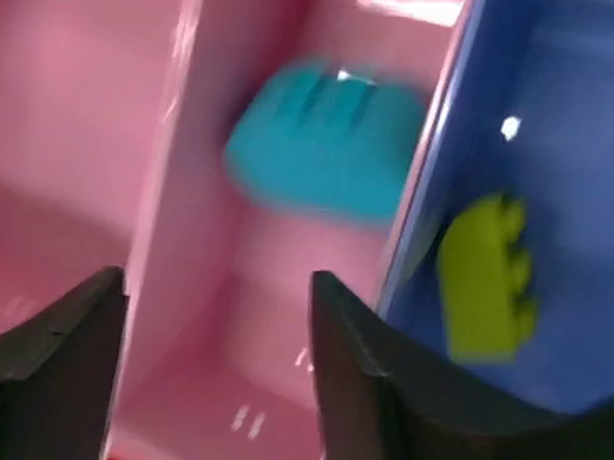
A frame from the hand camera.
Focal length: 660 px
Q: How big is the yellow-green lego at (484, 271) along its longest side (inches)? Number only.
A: 1.9
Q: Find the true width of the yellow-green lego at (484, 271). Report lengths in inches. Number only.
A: 1.0
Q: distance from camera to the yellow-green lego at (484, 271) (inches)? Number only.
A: 7.7
